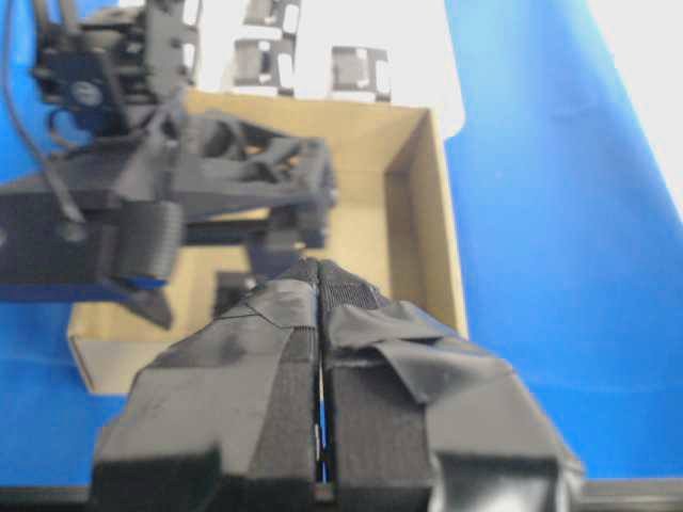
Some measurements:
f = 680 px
Query: Which sits in front relative to the camera, point x=106, y=127 or point x=485, y=74?
Result: point x=106, y=127
Query: Which is farther from the spot the photo was taken from, point x=474, y=125 or point x=93, y=384?
Result: point x=474, y=125
